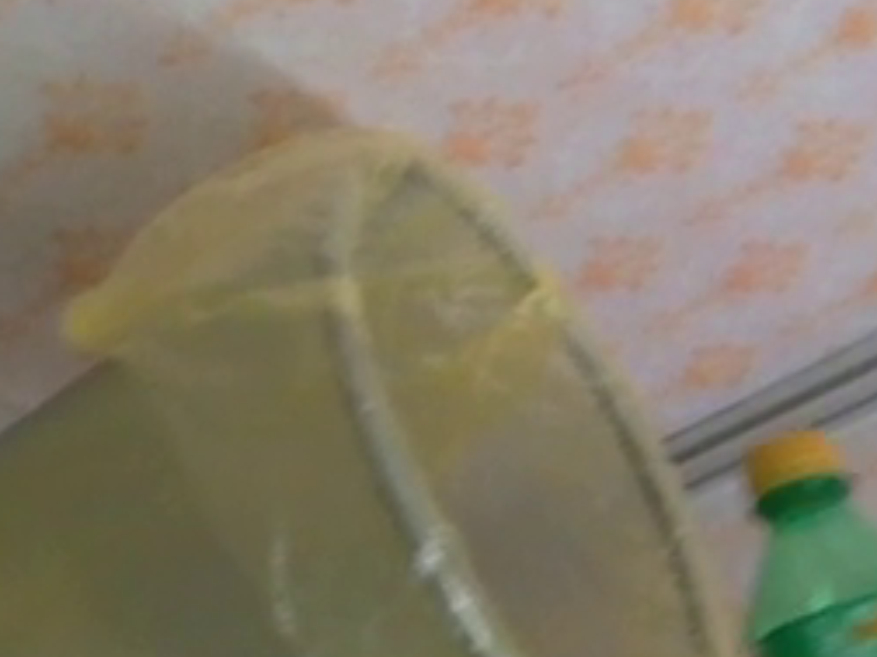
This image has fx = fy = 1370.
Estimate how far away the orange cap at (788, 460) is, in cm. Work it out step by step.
True span ≈ 2.6 cm
Opposite edges: (750, 471), (834, 448)
Apparent span = sqrt((834 - 750)^2 + (471 - 448)^2) = 87 px
Distance from the camera = focal length * true span / apparent span = 1370 * 2.6 / 87 = 40.9 cm
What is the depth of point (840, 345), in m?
0.876
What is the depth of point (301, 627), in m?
0.398
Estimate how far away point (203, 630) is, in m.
0.432
